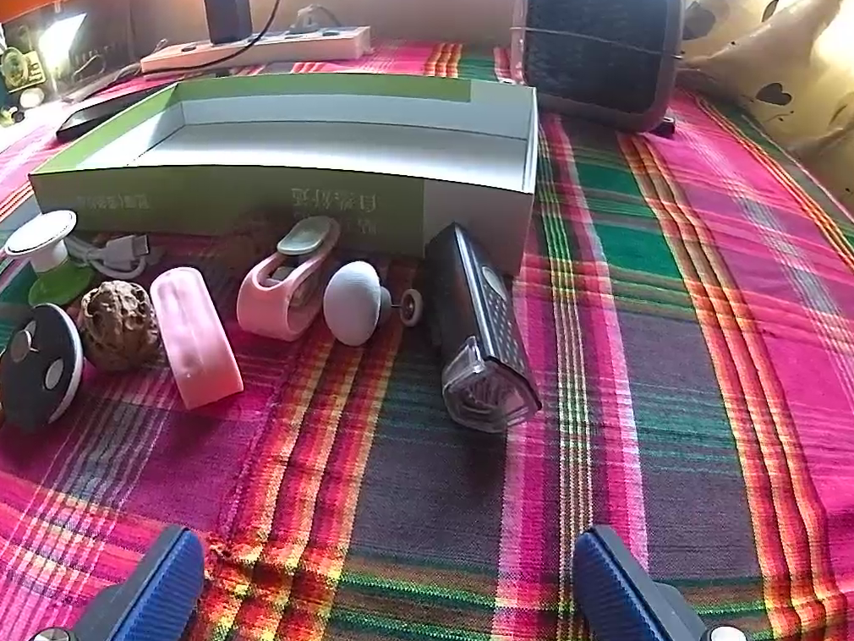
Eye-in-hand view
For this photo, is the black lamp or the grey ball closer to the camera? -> black lamp
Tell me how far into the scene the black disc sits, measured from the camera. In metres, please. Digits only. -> 0.140
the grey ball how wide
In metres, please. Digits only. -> 0.022
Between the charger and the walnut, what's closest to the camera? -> walnut
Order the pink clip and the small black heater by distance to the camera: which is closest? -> pink clip
